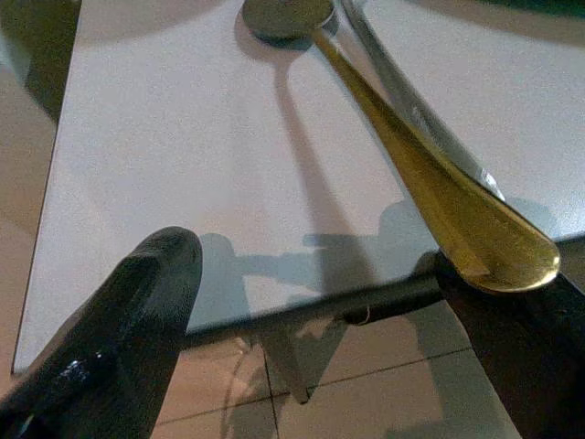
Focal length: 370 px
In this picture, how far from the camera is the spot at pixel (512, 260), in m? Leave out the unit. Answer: 0.070
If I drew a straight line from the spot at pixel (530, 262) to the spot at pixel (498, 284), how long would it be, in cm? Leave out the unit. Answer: 0.7
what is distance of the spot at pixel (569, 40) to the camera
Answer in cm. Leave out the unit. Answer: 12.8
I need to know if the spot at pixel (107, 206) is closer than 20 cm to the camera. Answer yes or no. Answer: Yes
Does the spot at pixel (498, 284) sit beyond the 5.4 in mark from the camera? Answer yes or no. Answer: No
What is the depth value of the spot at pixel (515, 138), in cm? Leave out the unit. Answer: 11.2
